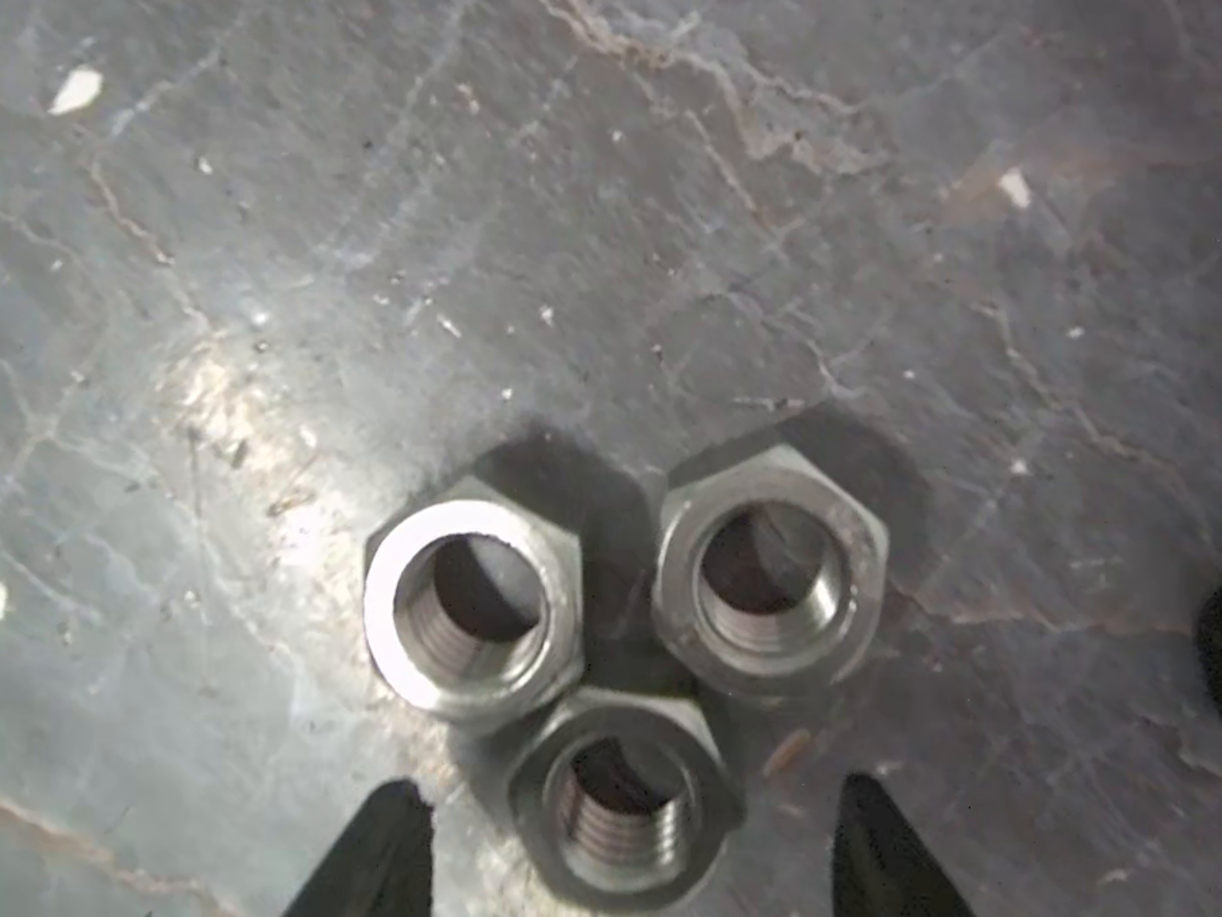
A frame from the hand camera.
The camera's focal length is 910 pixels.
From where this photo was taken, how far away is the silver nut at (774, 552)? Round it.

around 11 cm

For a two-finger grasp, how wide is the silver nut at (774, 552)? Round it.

around 2 cm

